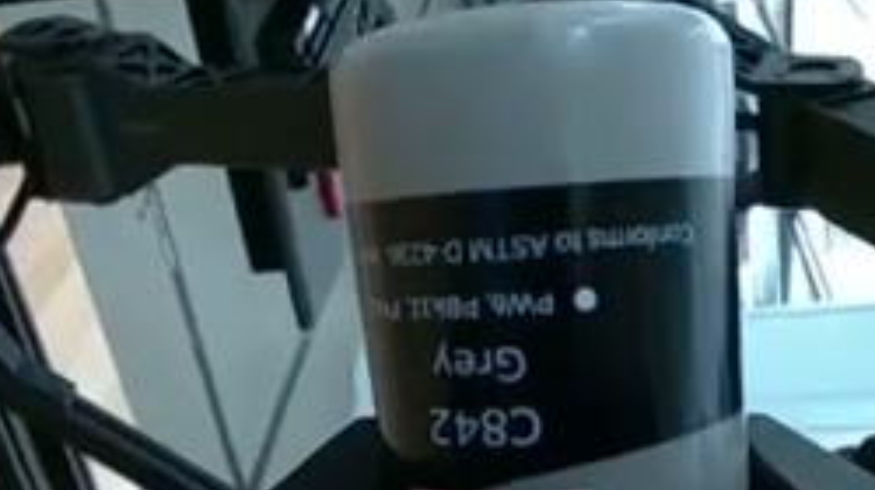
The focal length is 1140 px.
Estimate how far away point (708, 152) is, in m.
0.084
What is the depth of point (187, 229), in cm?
314.0
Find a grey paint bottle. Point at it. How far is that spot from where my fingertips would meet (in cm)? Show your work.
Where the fingertips would meet: at (570, 461), depth ≈ 11.0 cm
Grey paint bottle: at (540, 379), depth ≈ 8.0 cm
Ahead = object depth - fingertip depth = 8.0 - 11.0 = -3.0 cm
Right of the fingertips ≈ -0.5 cm
Down from the fingertips ≈ -1.1 cm
Total distance = √(ahead² + right² + down²) = √((-3.0)² + (-0.5)² + (-1.1)²) = 3.2 cm
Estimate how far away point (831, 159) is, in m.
0.377
